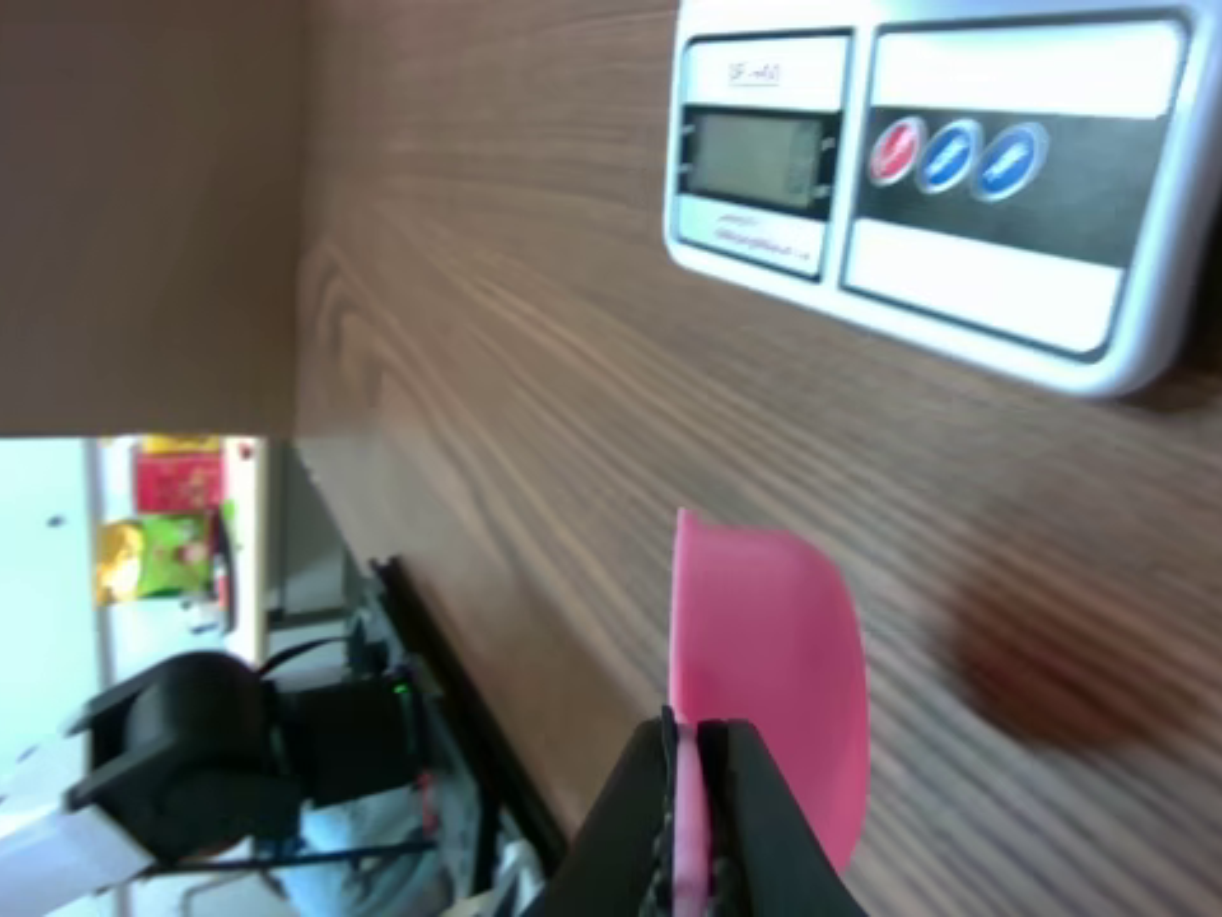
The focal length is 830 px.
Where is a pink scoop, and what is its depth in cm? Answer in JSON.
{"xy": [767, 663], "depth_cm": 13.4}
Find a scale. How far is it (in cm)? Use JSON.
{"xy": [953, 156], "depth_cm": 16.1}
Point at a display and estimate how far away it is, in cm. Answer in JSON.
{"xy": [754, 156], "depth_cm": 21.1}
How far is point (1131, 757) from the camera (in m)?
0.157
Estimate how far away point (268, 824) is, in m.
0.372
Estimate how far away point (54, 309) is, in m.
0.746
